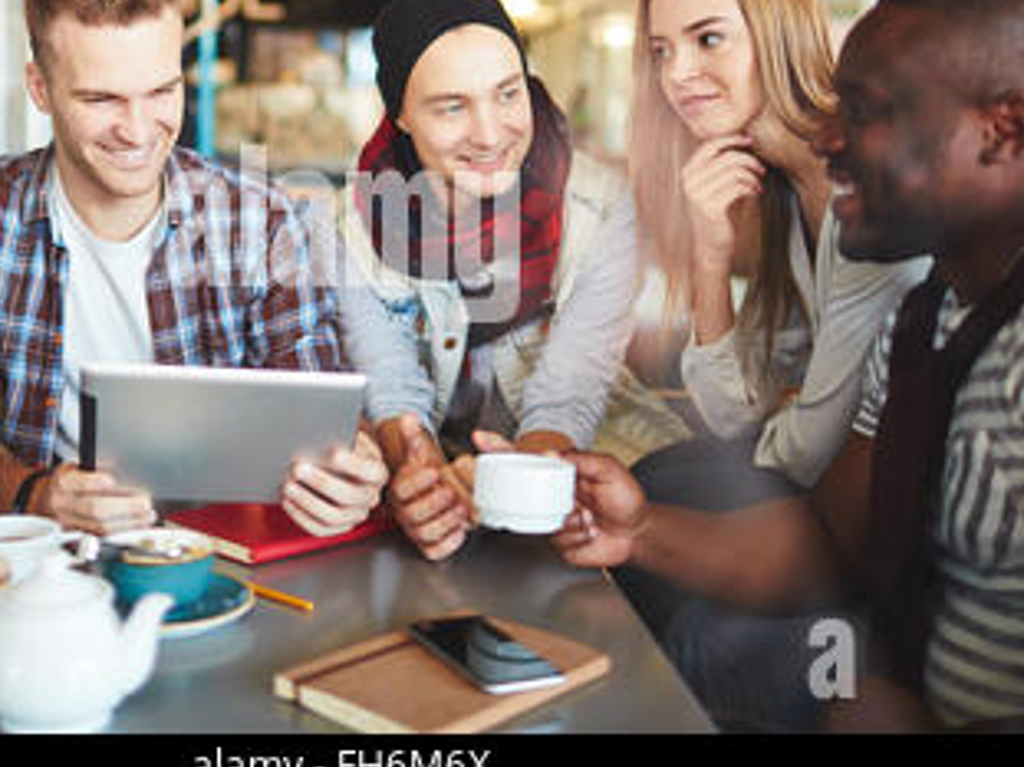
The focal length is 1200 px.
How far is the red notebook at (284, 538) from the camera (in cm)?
129.6
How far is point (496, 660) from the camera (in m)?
0.95
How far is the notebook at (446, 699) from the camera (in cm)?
92.5
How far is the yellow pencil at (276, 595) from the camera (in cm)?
111.6
